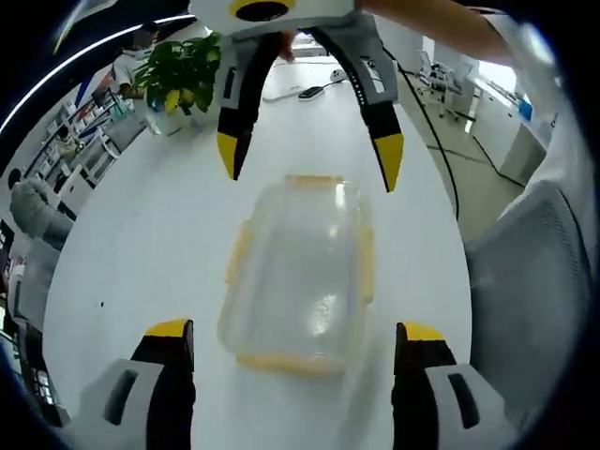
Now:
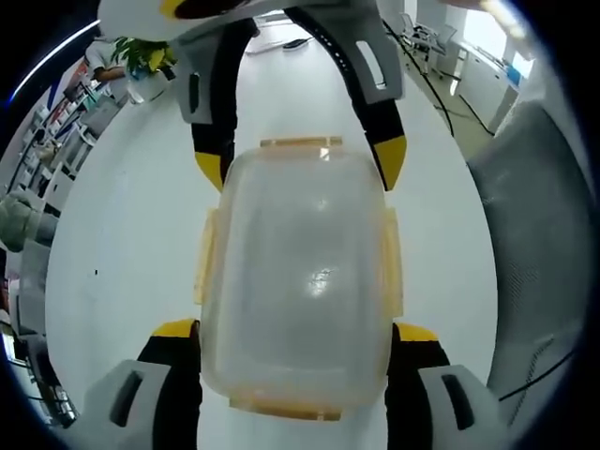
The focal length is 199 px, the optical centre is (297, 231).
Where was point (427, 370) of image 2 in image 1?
on the gripper
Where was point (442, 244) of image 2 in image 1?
hidden
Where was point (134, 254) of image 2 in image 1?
[138, 302]
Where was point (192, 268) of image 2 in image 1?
hidden
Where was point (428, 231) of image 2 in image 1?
hidden
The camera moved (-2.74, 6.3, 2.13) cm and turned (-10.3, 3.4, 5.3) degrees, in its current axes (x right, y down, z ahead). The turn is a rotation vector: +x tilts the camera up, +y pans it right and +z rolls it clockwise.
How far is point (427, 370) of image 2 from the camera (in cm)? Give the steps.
In image 1: it moves with the camera, so can't triangulate
Estimated depth ≈ 5.0 cm
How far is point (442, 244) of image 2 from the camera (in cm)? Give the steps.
In image 1: hidden, so can't triangulate
Estimated depth ≈ 16.6 cm
